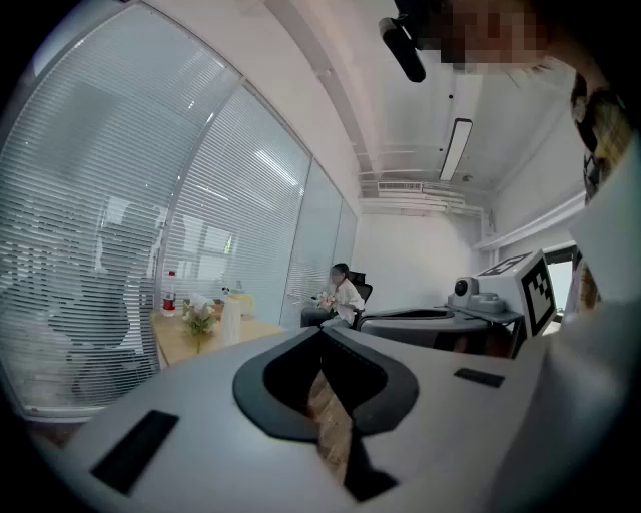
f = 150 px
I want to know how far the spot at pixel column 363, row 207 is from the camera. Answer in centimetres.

Depth: 332.5cm.

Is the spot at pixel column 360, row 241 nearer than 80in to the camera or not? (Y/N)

N

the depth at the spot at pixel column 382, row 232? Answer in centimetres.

Estimated at 318.8cm.

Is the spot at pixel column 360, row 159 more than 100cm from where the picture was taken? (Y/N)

Y

